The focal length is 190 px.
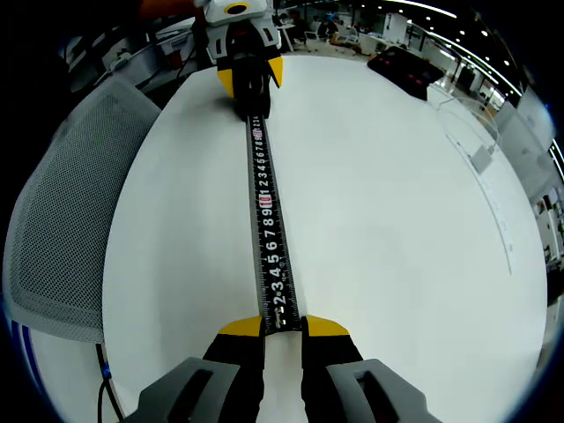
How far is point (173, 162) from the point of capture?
0.19m

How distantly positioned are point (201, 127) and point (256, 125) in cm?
8.7

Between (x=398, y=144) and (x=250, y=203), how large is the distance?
0.665 feet

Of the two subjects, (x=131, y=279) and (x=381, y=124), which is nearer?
(x=131, y=279)

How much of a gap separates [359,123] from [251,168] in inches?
6.27

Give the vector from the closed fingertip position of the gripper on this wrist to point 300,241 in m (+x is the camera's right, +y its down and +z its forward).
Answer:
(0.008, -0.049, 0.021)

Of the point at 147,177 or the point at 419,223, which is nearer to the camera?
the point at 419,223

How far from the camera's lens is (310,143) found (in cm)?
19.3

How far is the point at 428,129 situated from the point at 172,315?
16.75 inches

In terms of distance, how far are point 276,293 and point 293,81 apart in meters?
0.35

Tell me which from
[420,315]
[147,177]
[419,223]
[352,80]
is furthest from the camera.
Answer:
[352,80]

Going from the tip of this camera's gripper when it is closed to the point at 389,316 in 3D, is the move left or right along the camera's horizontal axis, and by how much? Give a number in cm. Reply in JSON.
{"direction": "right", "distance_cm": 7.9}

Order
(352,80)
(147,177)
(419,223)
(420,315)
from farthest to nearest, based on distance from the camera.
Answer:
(352,80) → (147,177) → (419,223) → (420,315)

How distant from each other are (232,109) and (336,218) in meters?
0.23

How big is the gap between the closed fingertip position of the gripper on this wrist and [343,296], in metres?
0.04

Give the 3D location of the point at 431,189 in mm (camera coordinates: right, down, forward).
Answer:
(172, -41, 166)

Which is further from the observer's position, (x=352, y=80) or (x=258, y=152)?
(x=352, y=80)

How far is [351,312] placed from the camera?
123 mm

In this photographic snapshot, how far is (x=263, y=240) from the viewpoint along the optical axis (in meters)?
0.14

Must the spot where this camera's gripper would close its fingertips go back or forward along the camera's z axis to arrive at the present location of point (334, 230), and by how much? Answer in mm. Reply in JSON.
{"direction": "forward", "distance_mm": 24}

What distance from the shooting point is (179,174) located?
18.3 cm

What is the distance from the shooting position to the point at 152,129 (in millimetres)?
246

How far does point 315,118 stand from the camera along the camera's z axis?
213 mm

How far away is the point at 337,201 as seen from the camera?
161mm

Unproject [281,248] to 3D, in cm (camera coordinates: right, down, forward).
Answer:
(-0.2, 1.7, 13.8)

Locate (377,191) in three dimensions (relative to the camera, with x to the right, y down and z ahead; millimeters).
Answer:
(91, -32, 165)

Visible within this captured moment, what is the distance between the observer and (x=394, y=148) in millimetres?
191
